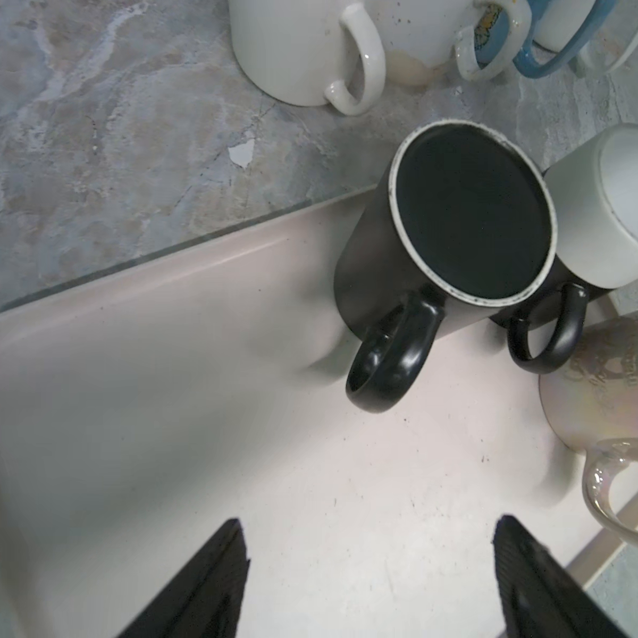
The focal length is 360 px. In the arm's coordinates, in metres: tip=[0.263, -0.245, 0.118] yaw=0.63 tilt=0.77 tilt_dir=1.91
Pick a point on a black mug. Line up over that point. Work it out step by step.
Black mug: pixel (448, 253)
Where the gripper would land: (311, 482)
Gap right in the image: about 0.037 m
Gap up in the image: about 0.087 m
Image right, in the arm's axes = (cos(yaw), sin(yaw)) = (cos(0.63), sin(0.63)) = (0.808, 0.589)
Image up, in the arm's axes = (-sin(yaw), cos(yaw)) = (-0.589, 0.808)
Move = gap right * image right + gap up * image up = 0.037 * (0.808, 0.589) + 0.087 * (-0.589, 0.808) = (-0.021, 0.092) m
New position = tip + move = (0.263, -0.245) + (-0.021, 0.092) = (0.242, -0.153) m
Distance to move = sqrt((-0.021)^2 + 0.092^2) = 0.094 m
Already lined up (within 0.02 m)? 0.094 >= 0.02, so no
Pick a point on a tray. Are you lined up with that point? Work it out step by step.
Tray: pixel (143, 408)
Where the gripper would land: (311, 482)
Gap right in the image: about -0.086 m
Gap up in the image: about 0.036 m
Image right, in the arm's axes = (cos(yaw), sin(yaw)) = (cos(0.63), sin(0.63)) = (0.808, 0.589)
Image up, in the arm's axes = (-sin(yaw), cos(yaw)) = (-0.589, 0.808)
Move = gap right * image right + gap up * image up = -0.086 * (0.808, 0.589) + 0.036 * (-0.589, 0.808) = (-0.091, -0.022) m
New position = tip + move = (0.263, -0.245) + (-0.091, -0.022) = (0.172, -0.267) m
Distance to move = sqrt((-0.091)^2 + (-0.022)^2) = 0.094 m
Lined up (within 0.02 m)? 0.094 >= 0.02, so no
